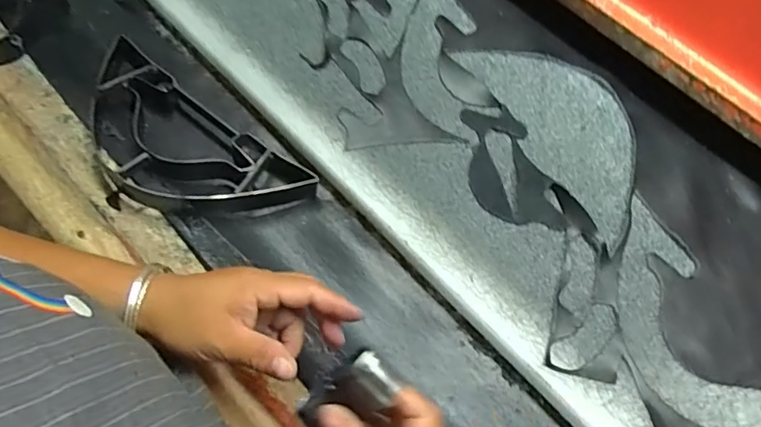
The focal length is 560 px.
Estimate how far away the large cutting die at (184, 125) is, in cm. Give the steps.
Edge pixels: (110, 46), (315, 196)
Real span ≈ 24.9 cm
Apparent span = √((315 − 110)² + (196 − 46)²) = 254 px
Depth = focal length × real span ÷ apparent span = 560 × 24.9 ÷ 254 = 54.9 cm
